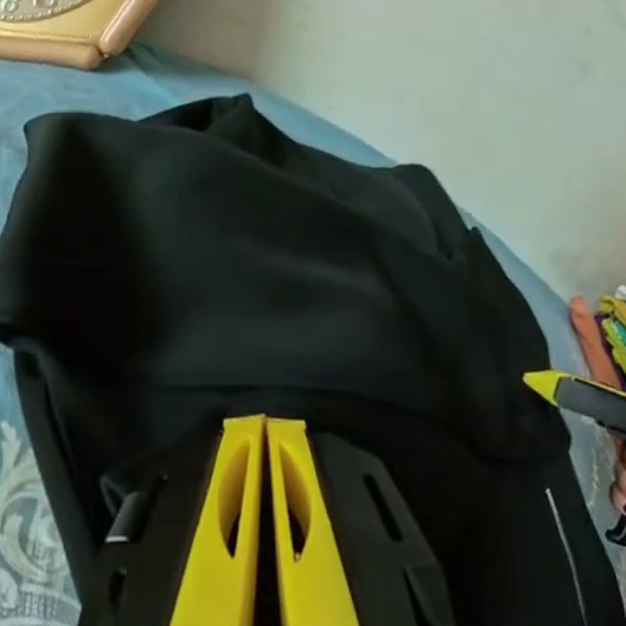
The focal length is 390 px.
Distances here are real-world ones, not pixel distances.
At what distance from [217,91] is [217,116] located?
0.226m

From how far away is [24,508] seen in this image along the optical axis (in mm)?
167

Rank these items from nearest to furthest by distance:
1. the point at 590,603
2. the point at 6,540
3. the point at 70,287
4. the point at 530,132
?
the point at 6,540, the point at 70,287, the point at 590,603, the point at 530,132

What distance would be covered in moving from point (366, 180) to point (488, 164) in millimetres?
493

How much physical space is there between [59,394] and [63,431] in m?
0.023

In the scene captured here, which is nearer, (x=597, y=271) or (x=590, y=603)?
(x=590, y=603)

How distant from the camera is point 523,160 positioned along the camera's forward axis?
84.4 centimetres

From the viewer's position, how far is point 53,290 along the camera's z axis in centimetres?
20.4

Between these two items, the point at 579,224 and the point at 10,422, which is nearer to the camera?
the point at 10,422

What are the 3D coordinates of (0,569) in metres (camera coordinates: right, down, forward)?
(-0.176, 0.130, 0.137)

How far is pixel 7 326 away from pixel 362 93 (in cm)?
79.1

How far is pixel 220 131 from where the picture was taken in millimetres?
398

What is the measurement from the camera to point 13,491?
6.65 inches

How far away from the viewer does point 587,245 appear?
3.195 feet

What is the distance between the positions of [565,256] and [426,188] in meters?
0.671

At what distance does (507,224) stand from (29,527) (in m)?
1.101

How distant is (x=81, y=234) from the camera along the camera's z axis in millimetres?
227

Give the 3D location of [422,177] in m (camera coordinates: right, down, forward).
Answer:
(0.172, -0.221, 0.615)

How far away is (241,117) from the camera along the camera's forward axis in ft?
1.400

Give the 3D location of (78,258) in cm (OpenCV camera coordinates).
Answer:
(-14.3, -4.3, 22.2)

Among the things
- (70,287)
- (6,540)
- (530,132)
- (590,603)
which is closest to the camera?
(6,540)

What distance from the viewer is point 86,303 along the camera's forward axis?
222 mm

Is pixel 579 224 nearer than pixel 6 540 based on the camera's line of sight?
No
